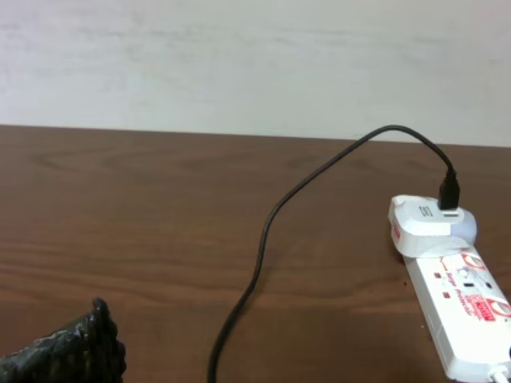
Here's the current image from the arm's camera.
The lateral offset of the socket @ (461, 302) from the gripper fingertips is 11cm right.
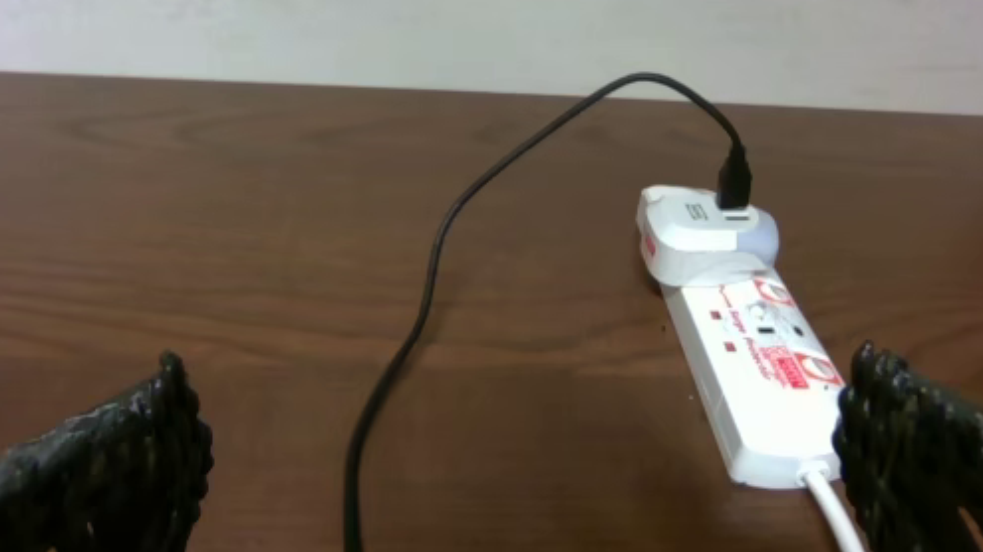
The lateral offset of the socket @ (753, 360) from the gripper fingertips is 11cm right.
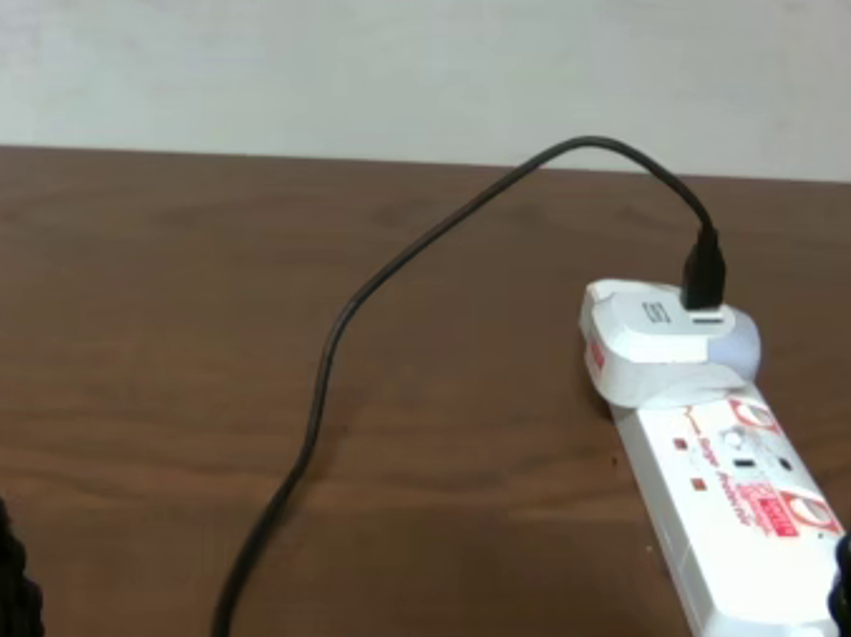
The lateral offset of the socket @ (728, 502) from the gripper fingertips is 11cm right.
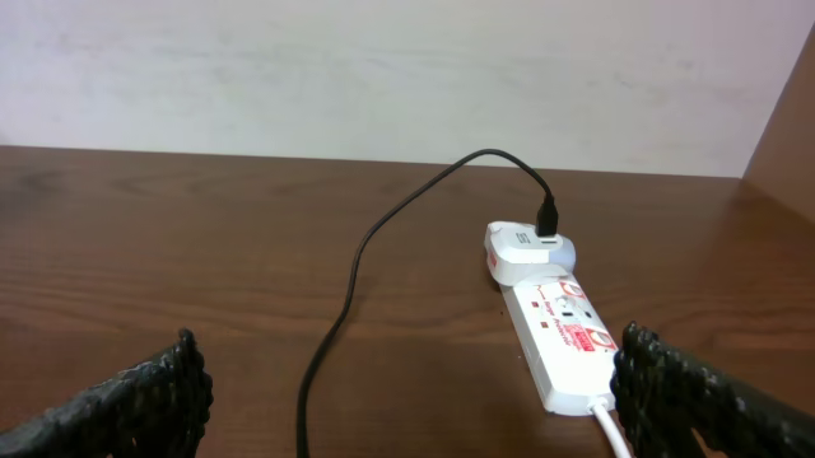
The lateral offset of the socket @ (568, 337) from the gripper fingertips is 11cm right.
